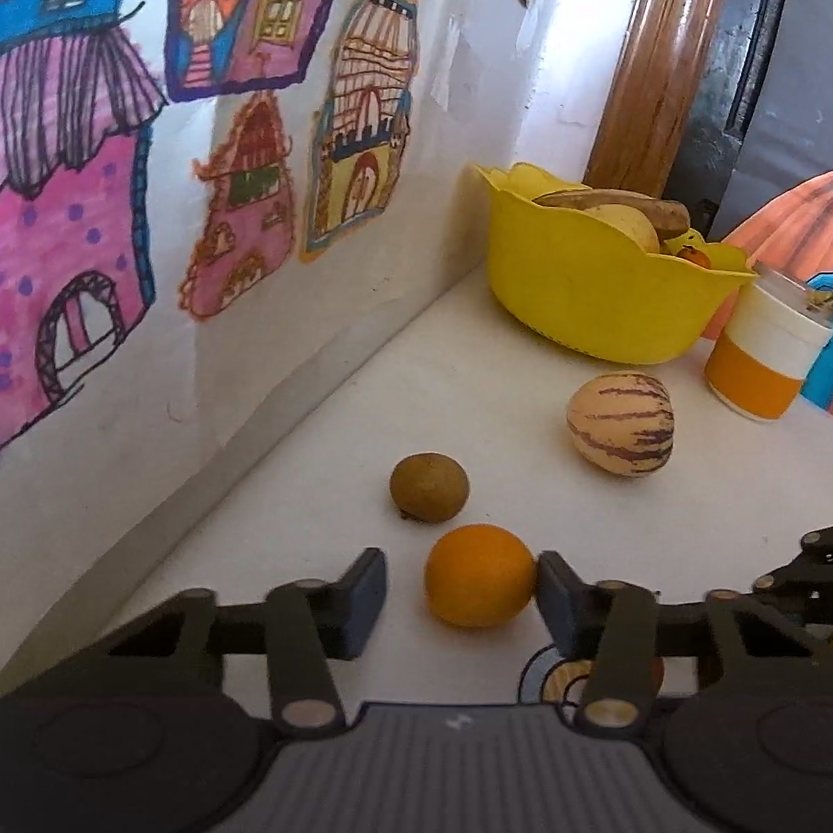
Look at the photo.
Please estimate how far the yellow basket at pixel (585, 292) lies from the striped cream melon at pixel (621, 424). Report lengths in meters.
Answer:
Approx. 0.107 meters
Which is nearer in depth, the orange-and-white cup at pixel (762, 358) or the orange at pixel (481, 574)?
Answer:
The orange
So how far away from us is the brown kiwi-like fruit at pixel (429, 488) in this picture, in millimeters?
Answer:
Approx. 184 millimeters
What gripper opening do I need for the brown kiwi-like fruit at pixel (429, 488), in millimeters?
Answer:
Approx. 30 millimeters
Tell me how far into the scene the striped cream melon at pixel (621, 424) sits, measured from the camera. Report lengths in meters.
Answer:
Approx. 0.225 meters
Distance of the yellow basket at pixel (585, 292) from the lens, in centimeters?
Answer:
Approx. 29.4 centimeters
